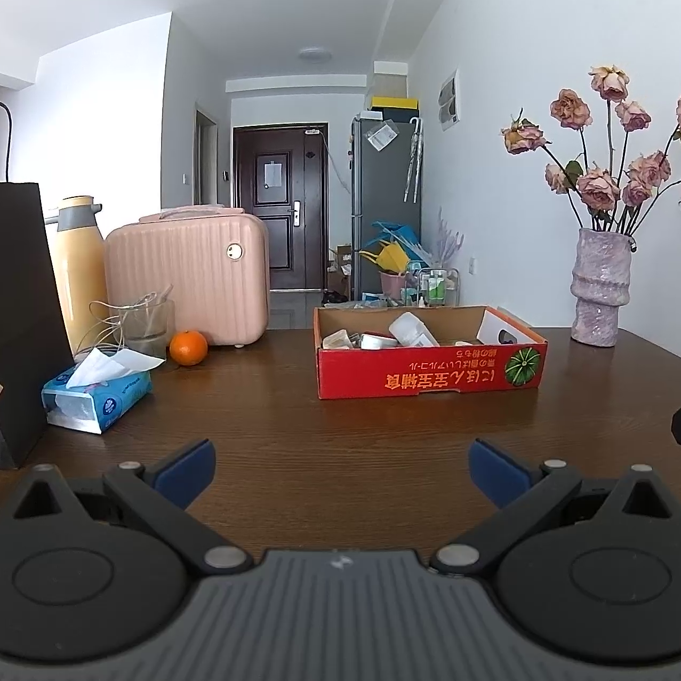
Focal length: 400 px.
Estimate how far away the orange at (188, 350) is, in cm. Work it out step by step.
Actual span ≈ 5.7 cm
Edges: (188, 330), (188, 366)
Span in pixels = 366 - 330 = 36 px
Distance from the camera = focal length · actual span / span in pixels = 400 · 5.7 / 36 = 63.3 cm
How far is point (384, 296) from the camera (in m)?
3.022
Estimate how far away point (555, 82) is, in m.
1.022
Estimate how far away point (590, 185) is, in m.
0.515
